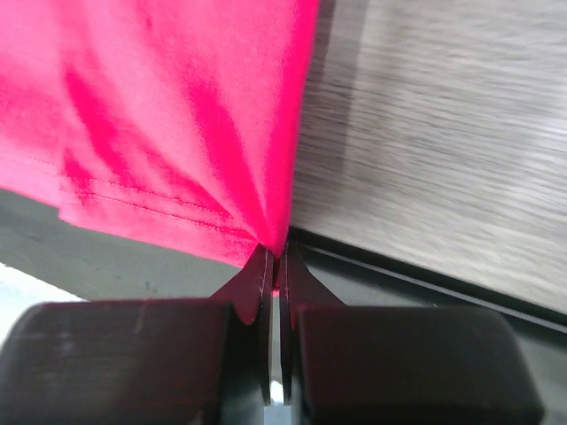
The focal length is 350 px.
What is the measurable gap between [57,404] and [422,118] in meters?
0.118

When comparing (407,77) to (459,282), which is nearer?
(407,77)

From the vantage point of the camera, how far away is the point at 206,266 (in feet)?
0.627

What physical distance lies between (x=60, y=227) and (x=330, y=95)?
19.6 cm

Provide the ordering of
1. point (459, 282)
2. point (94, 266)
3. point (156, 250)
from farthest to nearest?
point (94, 266)
point (156, 250)
point (459, 282)

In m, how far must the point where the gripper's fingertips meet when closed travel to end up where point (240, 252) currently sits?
0.017

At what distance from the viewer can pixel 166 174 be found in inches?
5.87

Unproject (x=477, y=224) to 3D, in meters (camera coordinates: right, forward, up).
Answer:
(0.072, 0.128, -0.005)

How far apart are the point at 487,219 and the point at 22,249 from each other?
0.300 meters

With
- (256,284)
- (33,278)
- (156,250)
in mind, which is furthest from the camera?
(33,278)

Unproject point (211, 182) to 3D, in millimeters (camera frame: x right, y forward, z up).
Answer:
(-30, 140, 12)

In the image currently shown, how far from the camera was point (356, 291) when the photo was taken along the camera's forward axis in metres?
0.165

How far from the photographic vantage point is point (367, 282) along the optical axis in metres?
0.160

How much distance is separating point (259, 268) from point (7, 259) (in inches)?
10.56

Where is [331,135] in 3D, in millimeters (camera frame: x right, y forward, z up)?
(18, 130, 28)

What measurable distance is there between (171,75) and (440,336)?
0.127m

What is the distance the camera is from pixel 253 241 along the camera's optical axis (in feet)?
0.487

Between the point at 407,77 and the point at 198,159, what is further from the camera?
the point at 198,159

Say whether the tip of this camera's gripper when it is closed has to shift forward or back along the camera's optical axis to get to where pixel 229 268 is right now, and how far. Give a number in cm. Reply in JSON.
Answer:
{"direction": "forward", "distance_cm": 3.6}

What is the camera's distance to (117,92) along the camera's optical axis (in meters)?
0.142

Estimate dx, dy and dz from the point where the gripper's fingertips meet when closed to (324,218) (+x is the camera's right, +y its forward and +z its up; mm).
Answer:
(20, 1, 15)

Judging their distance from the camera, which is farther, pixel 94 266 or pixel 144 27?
pixel 94 266

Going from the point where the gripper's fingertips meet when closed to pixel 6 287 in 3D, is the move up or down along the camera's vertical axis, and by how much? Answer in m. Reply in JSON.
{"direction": "down", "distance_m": 0.045}

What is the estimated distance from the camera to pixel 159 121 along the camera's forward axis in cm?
13.8

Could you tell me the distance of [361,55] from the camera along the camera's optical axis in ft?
0.367

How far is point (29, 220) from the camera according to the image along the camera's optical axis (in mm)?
231

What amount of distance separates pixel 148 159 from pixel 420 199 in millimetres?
113
